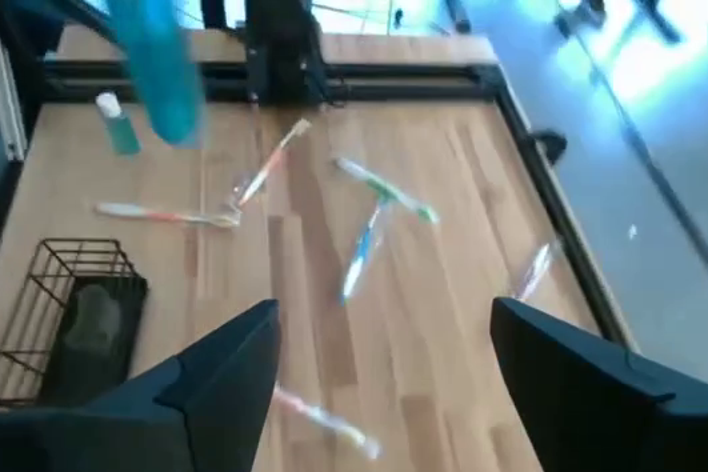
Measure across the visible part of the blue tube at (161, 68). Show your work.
Actual span ~ 2.0 cm
Endpoints: (132, 79), (188, 59)
Span in pixels = sqrt((188 - 132)**2 + (79 - 59)**2) = 59 px
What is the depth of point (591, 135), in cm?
209.2
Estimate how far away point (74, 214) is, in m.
0.542
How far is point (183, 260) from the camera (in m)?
0.529
